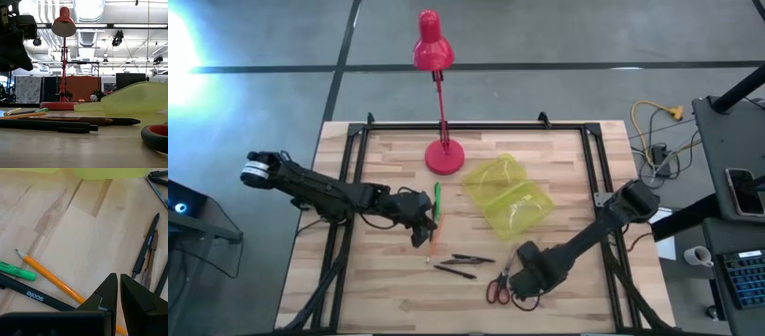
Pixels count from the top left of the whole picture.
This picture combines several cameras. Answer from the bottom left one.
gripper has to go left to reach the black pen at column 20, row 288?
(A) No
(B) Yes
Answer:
B
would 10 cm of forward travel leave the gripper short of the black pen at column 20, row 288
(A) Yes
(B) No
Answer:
B
